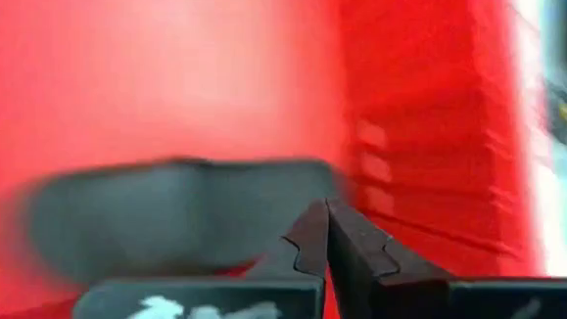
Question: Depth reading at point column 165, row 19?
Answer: about 326 mm

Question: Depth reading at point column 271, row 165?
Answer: about 328 mm

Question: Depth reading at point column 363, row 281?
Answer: about 65 mm

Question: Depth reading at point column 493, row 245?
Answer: about 196 mm

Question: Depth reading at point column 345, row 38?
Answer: about 354 mm

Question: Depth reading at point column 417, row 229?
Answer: about 262 mm

